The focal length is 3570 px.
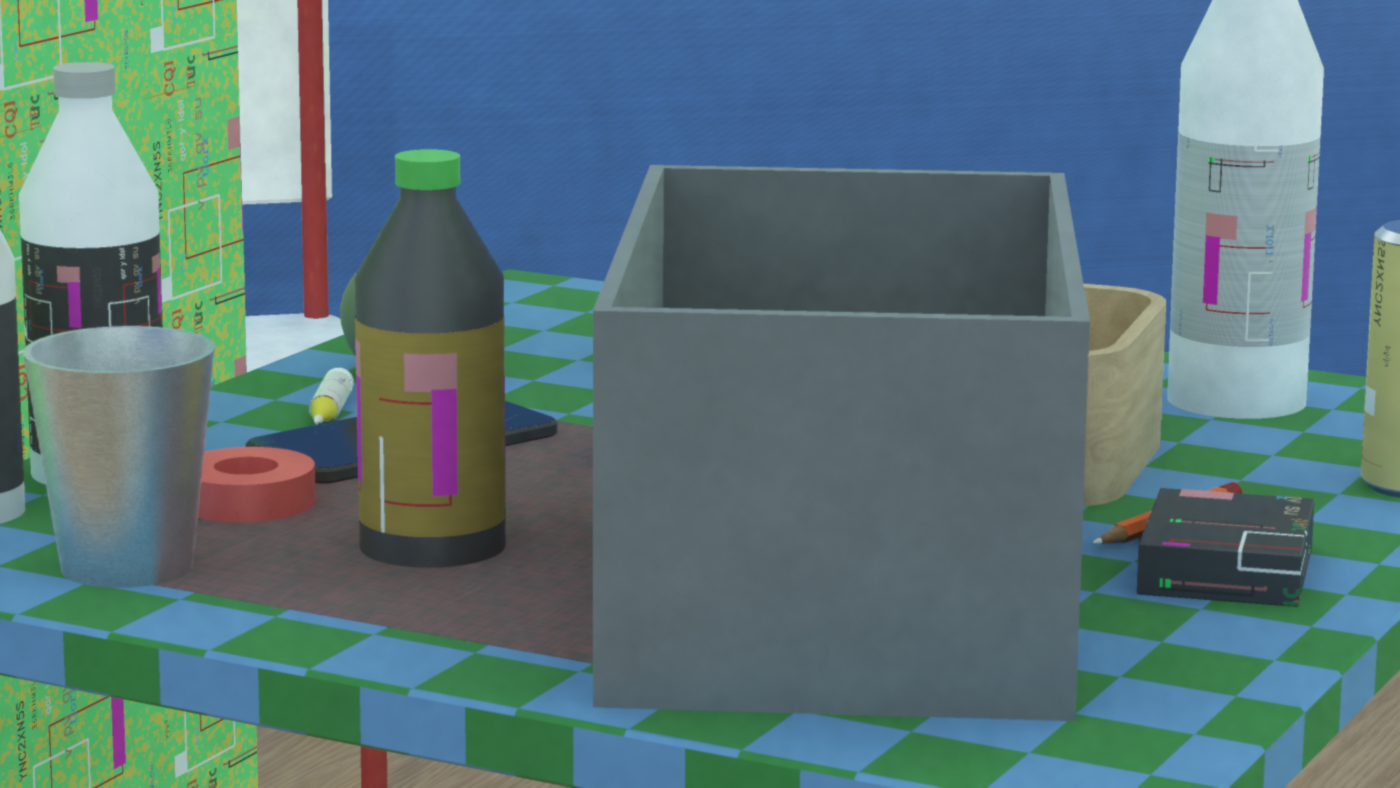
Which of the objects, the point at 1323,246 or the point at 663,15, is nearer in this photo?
the point at 663,15

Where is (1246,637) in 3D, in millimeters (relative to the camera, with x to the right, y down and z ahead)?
(242, 108, 1578)

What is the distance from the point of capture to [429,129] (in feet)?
14.302

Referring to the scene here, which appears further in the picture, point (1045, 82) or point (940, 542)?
point (1045, 82)

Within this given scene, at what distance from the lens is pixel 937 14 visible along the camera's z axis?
4.478 m

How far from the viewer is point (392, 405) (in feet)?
5.413

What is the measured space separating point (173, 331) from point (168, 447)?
0.075m

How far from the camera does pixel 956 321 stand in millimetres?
1432

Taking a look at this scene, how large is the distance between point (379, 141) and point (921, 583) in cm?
295.2

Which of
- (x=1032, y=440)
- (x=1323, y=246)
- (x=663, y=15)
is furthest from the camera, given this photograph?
(x=1323, y=246)

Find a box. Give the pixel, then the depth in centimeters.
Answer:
(1226, 547), 162.3 centimeters

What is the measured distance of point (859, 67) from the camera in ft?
14.670

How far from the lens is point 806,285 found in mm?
1733

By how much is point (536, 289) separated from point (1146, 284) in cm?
252.3

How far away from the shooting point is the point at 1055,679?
1.469 m

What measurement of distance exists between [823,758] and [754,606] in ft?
0.247

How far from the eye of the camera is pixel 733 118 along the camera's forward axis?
4449mm

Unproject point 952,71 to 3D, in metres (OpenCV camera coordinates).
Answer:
(0.319, -0.407, 4.502)
